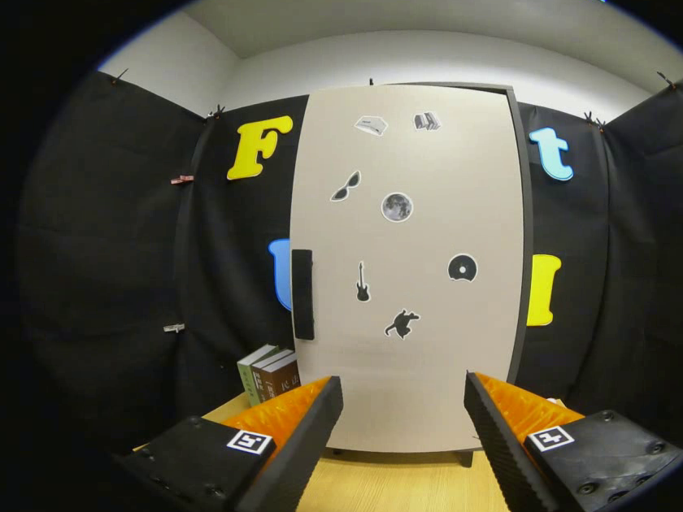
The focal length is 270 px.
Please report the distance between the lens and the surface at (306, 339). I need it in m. Roughly 0.410 metres from the viewpoint.
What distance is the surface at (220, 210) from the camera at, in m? Roughly 1.010 metres.
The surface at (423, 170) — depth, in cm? Close to 36.7 centimetres.
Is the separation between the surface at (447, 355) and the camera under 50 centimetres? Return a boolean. True
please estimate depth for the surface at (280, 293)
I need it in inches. I'd say 37.7 inches.
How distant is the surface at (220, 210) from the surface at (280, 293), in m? Somewhere around 0.466 metres.
